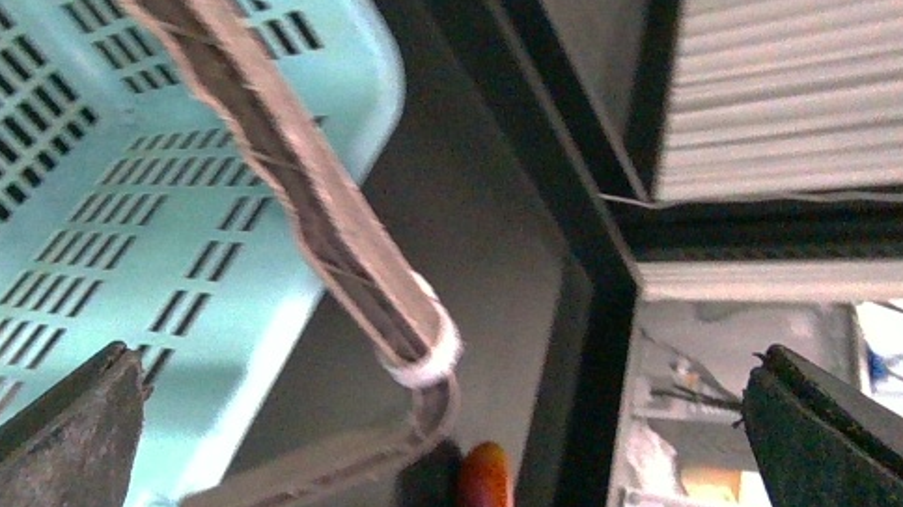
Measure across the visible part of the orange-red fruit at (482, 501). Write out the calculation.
Real span ≈ 5.6 cm
Edge pixels: (458, 501), (514, 501)
Span in the image = 514 - 458 = 56 px
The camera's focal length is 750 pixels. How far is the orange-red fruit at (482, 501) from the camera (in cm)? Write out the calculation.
Distance = focal length · real span / span in the image = 750 · 5.6 / 56 = 75.0 cm
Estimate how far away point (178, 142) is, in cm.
46.0
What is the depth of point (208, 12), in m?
0.153
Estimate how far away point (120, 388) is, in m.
0.092
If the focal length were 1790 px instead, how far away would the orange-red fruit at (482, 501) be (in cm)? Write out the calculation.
Distance = focal length · real span / span in the image = 1790 · 5.6 / 56 = 179.0 cm
